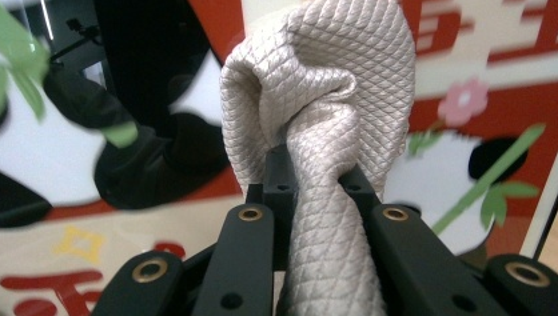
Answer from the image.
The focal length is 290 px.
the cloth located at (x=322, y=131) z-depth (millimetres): 90
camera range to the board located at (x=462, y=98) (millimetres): 120
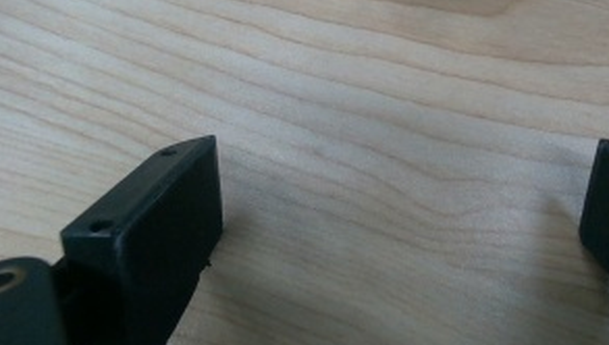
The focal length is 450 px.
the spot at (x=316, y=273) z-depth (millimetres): 98
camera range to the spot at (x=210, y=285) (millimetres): 100
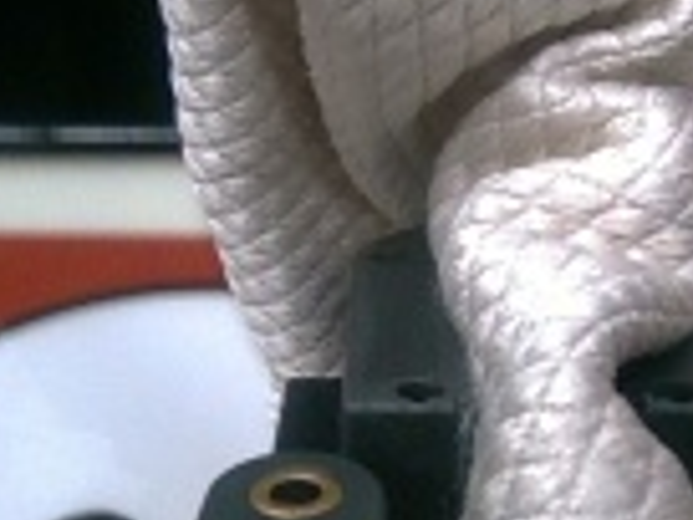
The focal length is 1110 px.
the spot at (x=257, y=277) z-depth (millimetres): 97
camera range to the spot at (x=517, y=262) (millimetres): 84
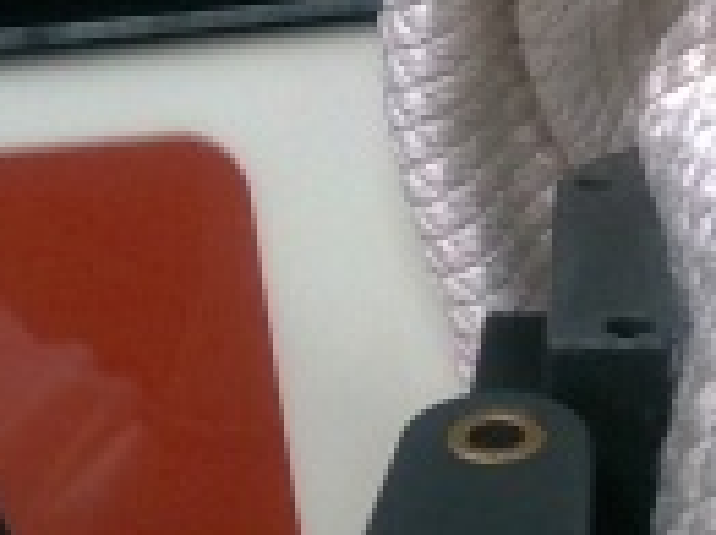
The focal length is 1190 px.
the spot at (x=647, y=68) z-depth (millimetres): 95
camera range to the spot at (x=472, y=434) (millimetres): 75
